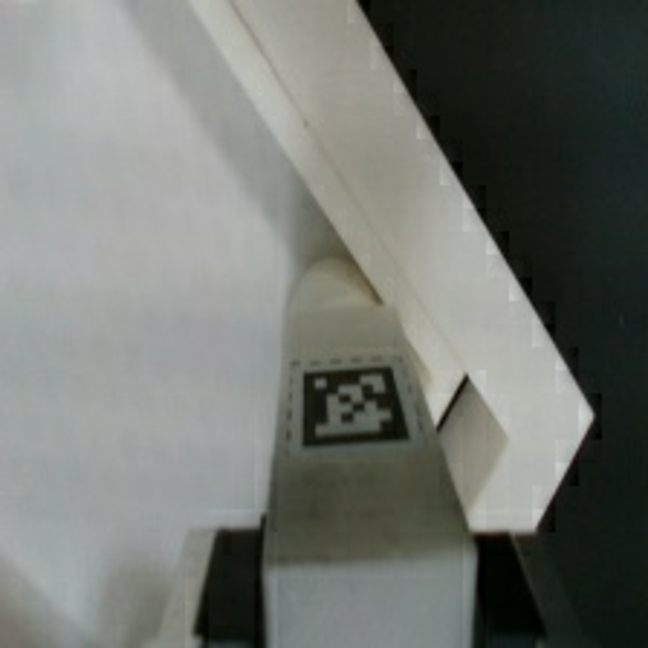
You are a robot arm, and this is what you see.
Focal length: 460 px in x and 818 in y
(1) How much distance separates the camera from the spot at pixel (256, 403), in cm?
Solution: 15.7 cm
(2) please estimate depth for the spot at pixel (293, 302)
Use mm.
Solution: 146 mm
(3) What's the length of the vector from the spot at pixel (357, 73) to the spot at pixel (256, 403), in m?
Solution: 0.073 m
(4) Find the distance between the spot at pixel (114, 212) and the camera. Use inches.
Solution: 5.6 in
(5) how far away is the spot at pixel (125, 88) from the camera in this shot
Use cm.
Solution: 13.6 cm
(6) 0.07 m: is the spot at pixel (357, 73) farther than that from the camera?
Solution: Yes
